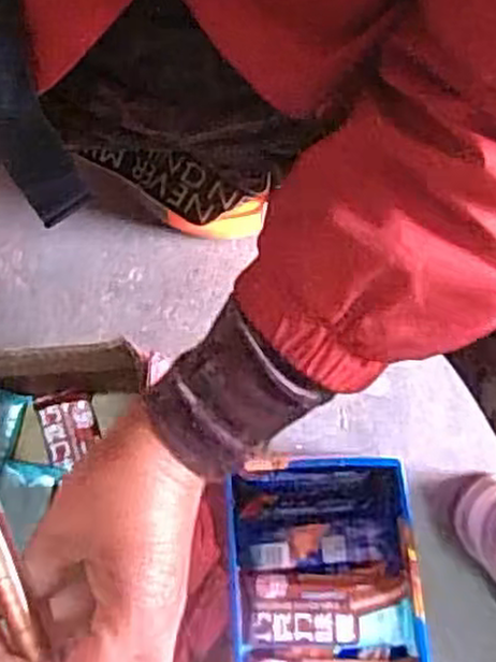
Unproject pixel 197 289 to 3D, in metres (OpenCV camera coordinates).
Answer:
(-0.048, -0.041, 0.700)

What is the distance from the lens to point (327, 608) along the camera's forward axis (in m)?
0.600

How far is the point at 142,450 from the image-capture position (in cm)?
32.4

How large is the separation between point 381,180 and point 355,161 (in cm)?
1.5

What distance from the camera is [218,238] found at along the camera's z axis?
0.709 m

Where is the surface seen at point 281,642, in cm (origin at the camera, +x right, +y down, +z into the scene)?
(2.0, 20.9, 59.5)

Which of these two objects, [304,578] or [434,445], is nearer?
[304,578]

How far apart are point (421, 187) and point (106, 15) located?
137mm

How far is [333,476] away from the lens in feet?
2.046

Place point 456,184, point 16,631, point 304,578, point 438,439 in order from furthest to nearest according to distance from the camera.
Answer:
1. point 438,439
2. point 304,578
3. point 16,631
4. point 456,184

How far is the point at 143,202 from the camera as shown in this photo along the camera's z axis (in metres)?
0.705

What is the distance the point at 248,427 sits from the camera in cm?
32.9

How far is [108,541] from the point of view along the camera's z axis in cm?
32.3

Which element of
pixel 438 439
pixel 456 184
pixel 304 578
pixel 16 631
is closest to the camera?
pixel 456 184

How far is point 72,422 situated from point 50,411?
0.068ft

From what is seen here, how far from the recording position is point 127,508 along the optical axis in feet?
1.060

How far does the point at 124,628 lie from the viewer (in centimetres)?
31.4

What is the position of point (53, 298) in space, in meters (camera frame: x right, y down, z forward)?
(-0.179, -0.032, 0.695)

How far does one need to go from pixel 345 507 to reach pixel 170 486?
0.313 m

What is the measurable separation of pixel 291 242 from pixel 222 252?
399 millimetres

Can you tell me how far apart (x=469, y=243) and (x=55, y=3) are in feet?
0.592

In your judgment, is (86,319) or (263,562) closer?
(263,562)

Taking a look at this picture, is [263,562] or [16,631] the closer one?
[16,631]
